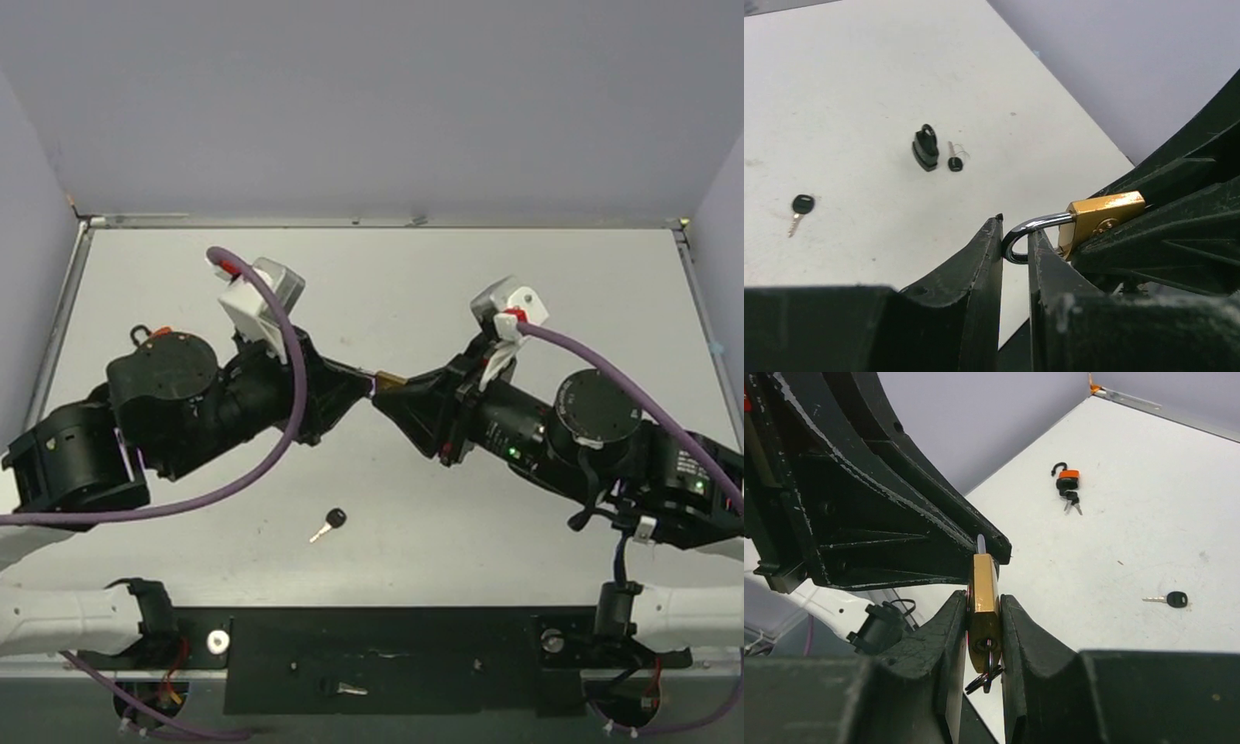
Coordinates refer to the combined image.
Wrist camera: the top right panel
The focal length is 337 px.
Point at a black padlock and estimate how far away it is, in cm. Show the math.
Location: (926, 148)
Endpoints: (921, 126), (929, 170)
Apparent size = √((929 − 921)² + (170 − 126)²) = 45 px
Actual size ≈ 7.5 cm
Distance = focal length × actual size / apparent size = 337 × 7.5 / 45 = 56.2 cm
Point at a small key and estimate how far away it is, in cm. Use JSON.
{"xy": [954, 161], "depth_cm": 60.2}
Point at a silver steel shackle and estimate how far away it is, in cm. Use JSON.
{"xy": [1031, 226], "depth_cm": 13.2}
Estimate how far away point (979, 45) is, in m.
0.760
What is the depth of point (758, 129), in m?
0.498
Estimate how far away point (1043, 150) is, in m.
0.704
